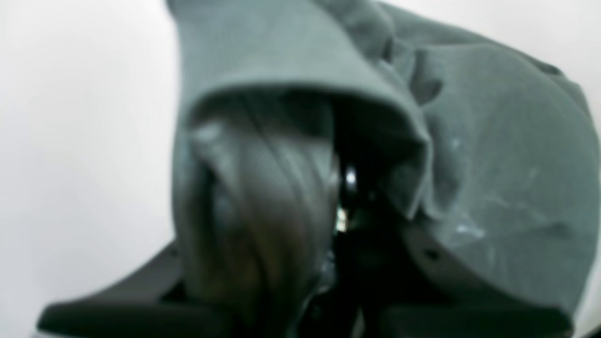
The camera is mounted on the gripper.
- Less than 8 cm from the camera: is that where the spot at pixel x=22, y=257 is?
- No
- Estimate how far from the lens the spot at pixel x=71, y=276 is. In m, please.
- Somewhere near 0.114 m.
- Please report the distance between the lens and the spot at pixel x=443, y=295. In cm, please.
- It's roughly 5.1 cm from the lens.
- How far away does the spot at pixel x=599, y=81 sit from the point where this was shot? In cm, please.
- I'd say 14.0 cm.
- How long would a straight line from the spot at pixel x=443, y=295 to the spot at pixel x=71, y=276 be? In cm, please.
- Straight line: 15.0 cm.
